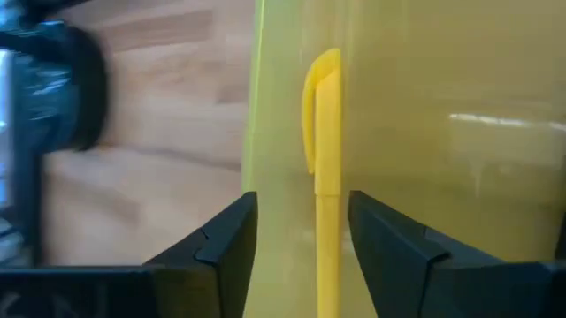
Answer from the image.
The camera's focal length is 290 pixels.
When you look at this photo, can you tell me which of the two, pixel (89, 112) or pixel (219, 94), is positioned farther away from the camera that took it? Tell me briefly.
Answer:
Of pixel (89, 112) and pixel (219, 94), the one sitting further away is pixel (89, 112).
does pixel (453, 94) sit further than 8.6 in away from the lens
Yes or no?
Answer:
No
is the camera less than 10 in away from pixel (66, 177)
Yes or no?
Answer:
No
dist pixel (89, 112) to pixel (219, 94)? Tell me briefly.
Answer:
Pixel (89, 112) and pixel (219, 94) sit about 5.9 in from each other.
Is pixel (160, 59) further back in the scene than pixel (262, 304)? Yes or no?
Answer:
Yes
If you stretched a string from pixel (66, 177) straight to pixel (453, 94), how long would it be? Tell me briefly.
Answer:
The distance from pixel (66, 177) to pixel (453, 94) is 15.0 in.
